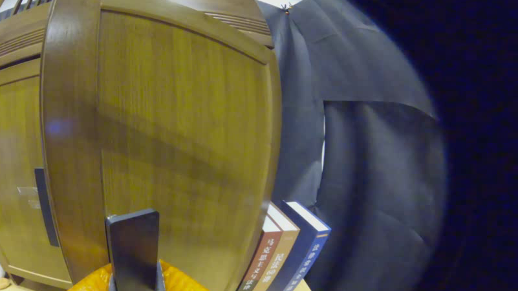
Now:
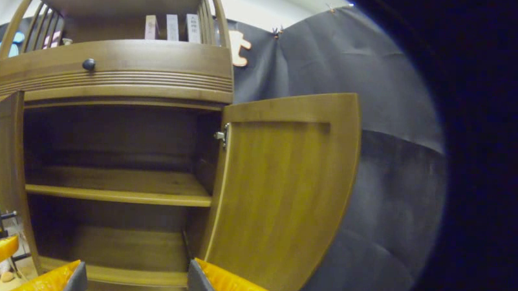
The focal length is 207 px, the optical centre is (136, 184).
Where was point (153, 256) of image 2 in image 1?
hidden
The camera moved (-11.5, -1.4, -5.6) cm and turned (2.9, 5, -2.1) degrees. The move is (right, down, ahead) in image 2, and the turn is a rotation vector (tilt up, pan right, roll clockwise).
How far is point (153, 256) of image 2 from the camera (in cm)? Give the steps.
In image 1: hidden, so can't triangulate
Depth: about 70.3 cm
